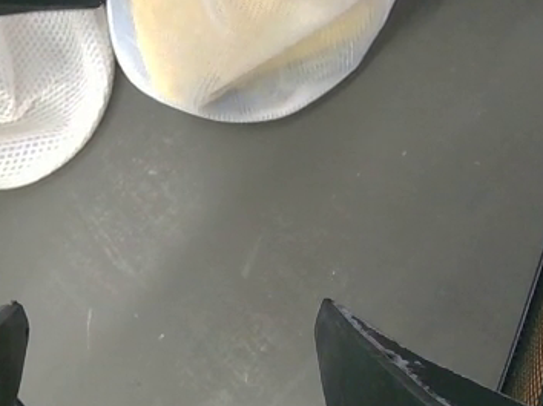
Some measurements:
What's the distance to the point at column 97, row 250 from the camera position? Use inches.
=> 15.1 in
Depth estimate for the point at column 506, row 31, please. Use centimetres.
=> 36.4 cm
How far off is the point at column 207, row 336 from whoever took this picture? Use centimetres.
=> 36.2 cm
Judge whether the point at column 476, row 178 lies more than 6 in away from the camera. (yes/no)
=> Yes
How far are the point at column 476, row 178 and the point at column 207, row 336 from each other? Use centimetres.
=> 17.9 cm
